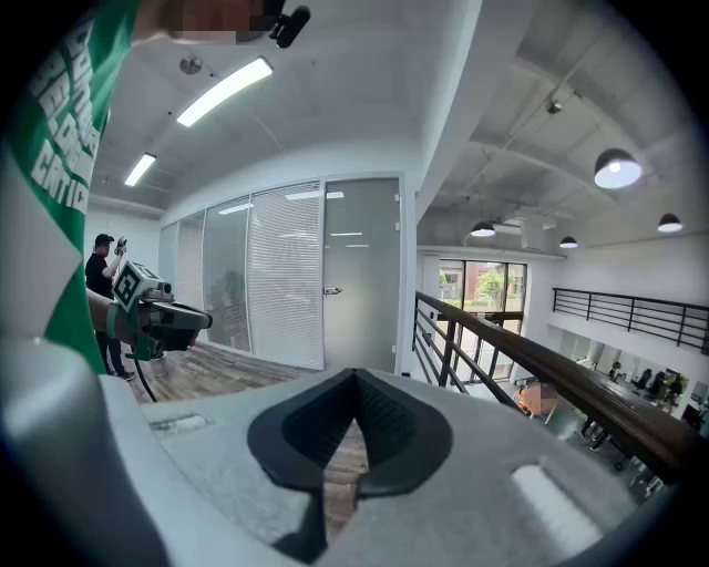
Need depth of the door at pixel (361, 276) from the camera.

1.73 m.

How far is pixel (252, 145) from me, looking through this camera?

1.85 m.

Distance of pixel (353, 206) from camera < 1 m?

No.

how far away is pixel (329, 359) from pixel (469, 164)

3.74 m.

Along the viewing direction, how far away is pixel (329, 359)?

1.82 m.

